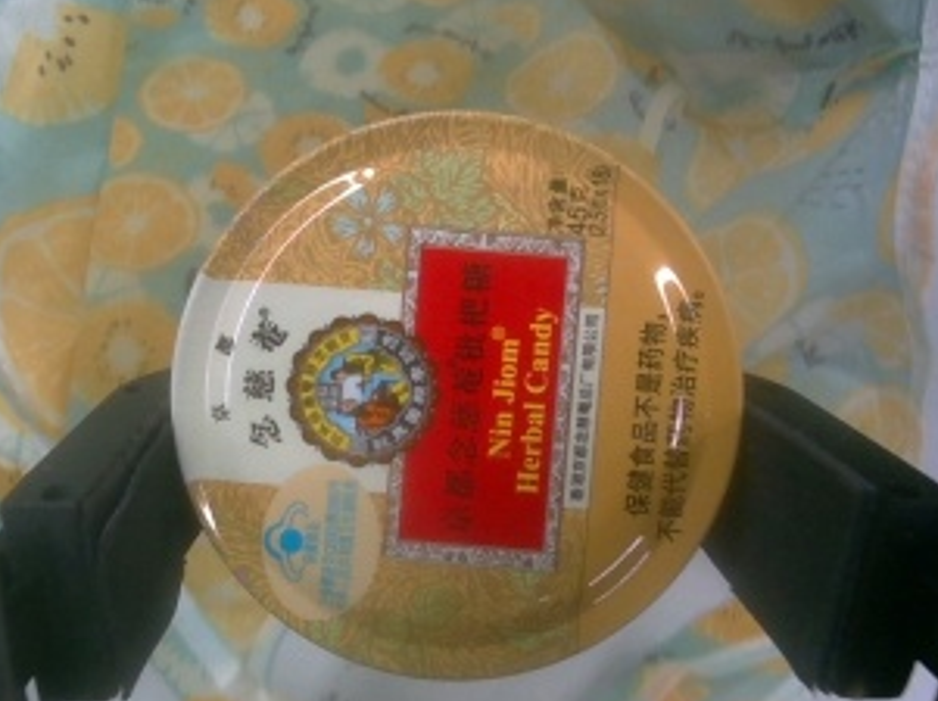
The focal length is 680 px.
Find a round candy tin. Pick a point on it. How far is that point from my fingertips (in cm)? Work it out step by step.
Where the fingertips would meet: at (435, 409), depth: about 11.4 cm
Round candy tin: at (456, 366), depth: about 7.3 cm
Ahead = object depth - fingertip depth = 7.3 - 11.4 = -4.1 cm
Right of the fingertips: about -0.1 cm
Down from the fingertips: about -0.7 cm
Total distance = sqrt(ahead^2 + right^2 + down^2) = sqrt((-4.1)^2 + (-0.1)^2 + (-0.7)^2) = 4.2 cm
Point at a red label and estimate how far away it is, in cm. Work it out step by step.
Location: (493, 294)
Edges: (474, 546), (497, 251)
Apparent span = sqrt((497 - 474)^2 + (546 - 251)^2) = 296 px
Actual span: about 3.2 cm
Depth = focal length * actual span / apparent span = 680 * 3.2 / 296 = 7.4 cm
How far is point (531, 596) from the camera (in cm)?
7.6
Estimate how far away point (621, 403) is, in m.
0.074
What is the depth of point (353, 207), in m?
0.071
